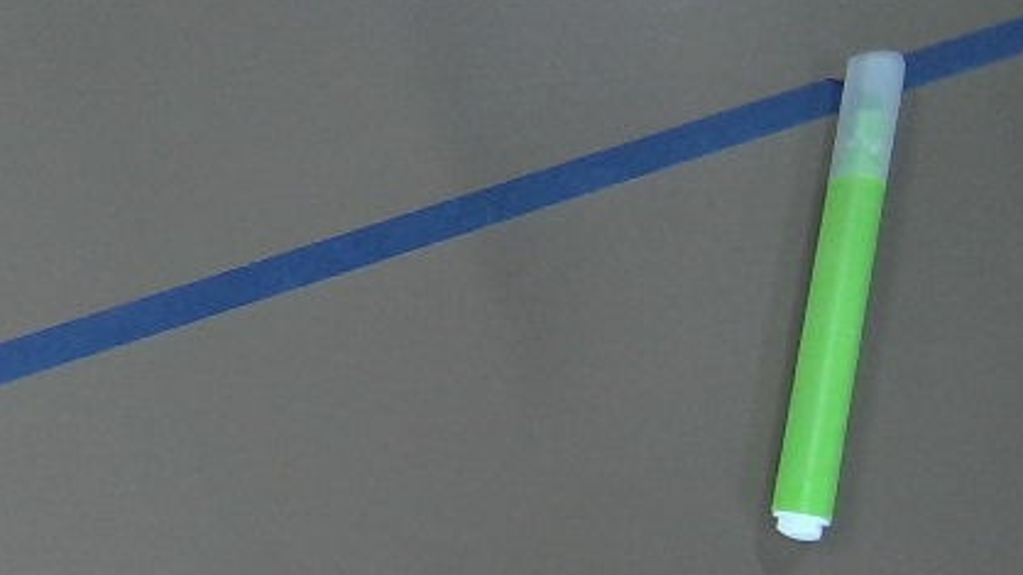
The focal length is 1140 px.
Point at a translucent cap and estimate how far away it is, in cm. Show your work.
Location: (872, 94)
Opposite edges: (858, 174), (878, 53)
Span in the image = sqrt((878 - 858)^2 + (174 - 53)^2) = 123 px
Real span: about 3.4 cm
Depth = focal length * real span / span in the image = 1140 * 3.4 / 123 = 31.5 cm
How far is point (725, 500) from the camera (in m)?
0.31
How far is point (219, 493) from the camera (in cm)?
29.7
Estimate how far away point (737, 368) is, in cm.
31.5
